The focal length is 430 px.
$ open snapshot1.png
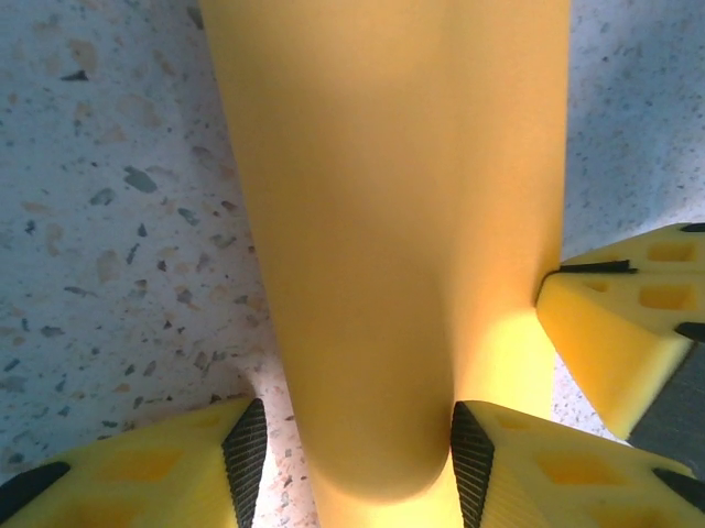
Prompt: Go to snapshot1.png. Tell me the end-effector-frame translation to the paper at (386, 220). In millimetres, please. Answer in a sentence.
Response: Reaching the paper at (386, 220) means the fingers travel 5 millimetres right, 43 millimetres up and 10 millimetres forward.

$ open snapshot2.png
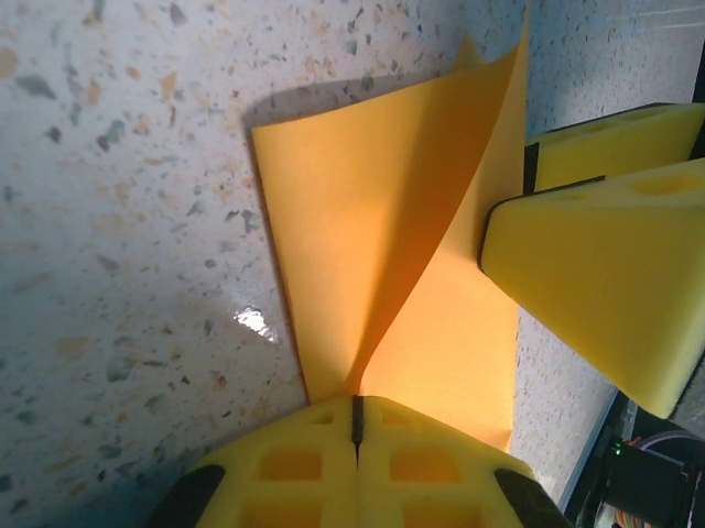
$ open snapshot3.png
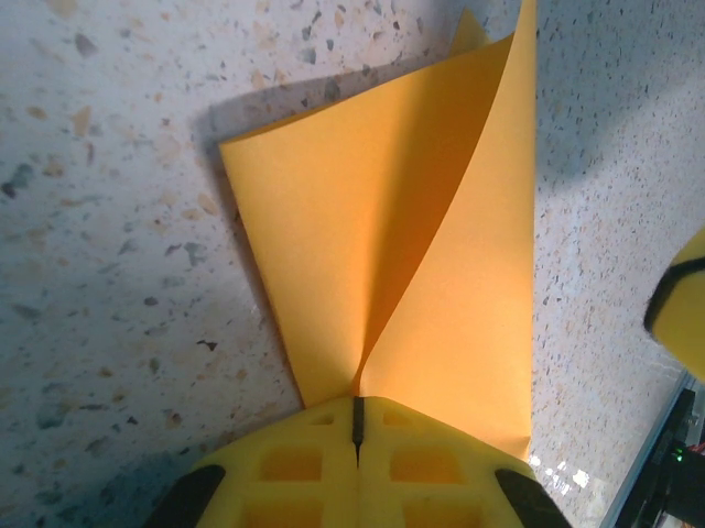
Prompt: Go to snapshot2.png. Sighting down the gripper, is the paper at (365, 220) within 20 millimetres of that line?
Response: No

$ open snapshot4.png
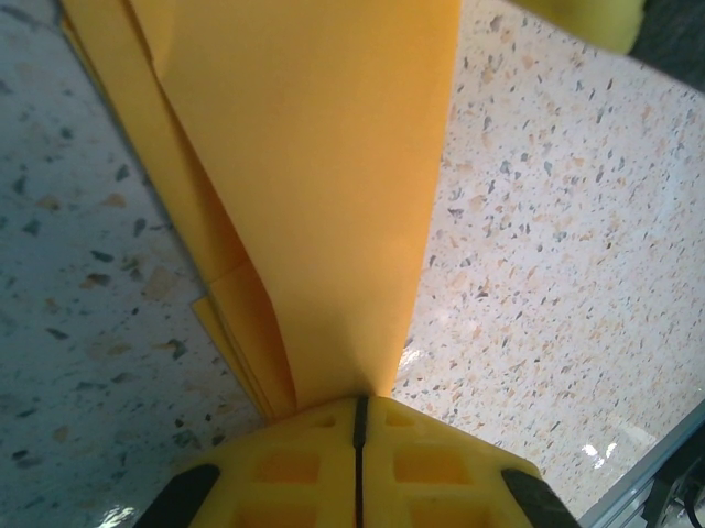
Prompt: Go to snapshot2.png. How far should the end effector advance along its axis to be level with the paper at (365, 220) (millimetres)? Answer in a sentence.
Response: The paper at (365, 220) lies ahead of the gripper tips, along the gripper axis, by 9 millimetres.

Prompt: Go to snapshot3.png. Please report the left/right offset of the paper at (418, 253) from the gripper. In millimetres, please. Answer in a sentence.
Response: The TCP must translate sideways to align with the paper at (418, 253), by 13 millimetres right.

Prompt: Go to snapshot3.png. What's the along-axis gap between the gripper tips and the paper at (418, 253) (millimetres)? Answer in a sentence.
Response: The fingertips would draw even with the paper at (418, 253) after a forward move of 15 millimetres.

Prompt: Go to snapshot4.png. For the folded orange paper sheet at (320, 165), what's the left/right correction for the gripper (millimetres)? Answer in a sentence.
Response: The side offset from the fingertips to the folded orange paper sheet at (320, 165) works out to 6 millimetres left.

